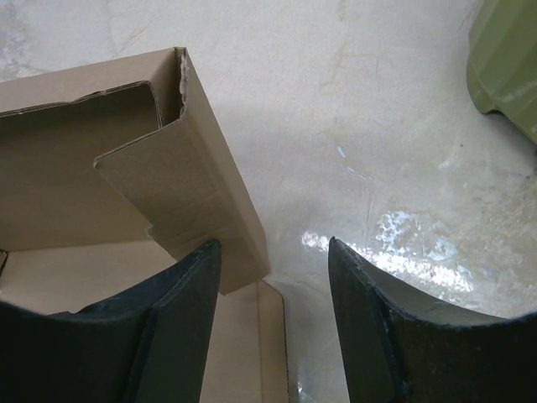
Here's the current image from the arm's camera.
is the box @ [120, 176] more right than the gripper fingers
no
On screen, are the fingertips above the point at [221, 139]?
no
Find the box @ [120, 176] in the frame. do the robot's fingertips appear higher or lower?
lower
